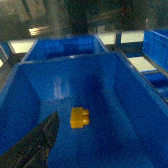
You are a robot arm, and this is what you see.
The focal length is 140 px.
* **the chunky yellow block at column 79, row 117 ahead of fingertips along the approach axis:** 27.6 cm.
